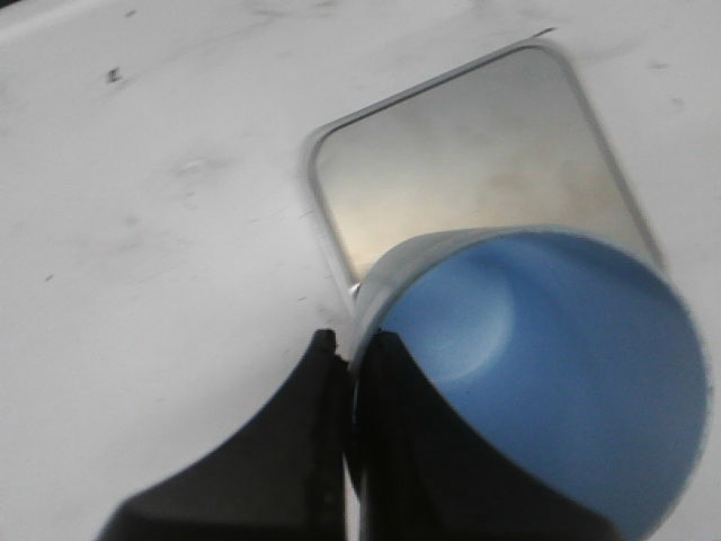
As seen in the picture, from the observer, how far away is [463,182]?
26.3cm

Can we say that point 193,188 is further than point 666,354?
Yes

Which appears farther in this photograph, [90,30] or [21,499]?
[90,30]

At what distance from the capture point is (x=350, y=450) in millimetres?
109

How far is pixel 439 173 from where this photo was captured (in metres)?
0.263

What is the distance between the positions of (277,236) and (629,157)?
199 mm

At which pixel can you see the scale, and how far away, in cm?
(451, 169), 26.4 cm

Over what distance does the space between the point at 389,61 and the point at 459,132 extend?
0.241ft

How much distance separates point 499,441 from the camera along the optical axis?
170 millimetres

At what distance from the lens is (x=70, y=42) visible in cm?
30.7

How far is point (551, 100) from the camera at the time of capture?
272 mm

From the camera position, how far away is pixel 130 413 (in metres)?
0.280

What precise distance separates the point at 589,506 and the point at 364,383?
0.076 metres

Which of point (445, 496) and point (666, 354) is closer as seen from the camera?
point (445, 496)

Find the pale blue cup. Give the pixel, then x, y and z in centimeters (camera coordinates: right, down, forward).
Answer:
[541, 373], at (5.7, 4.0, 17.5)

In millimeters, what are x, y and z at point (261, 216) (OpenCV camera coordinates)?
(-54, -15, 297)

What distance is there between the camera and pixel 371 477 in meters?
0.092

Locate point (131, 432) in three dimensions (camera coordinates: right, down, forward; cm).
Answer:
(-11.5, 9.4, 27.9)

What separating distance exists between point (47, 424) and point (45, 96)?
0.172 meters
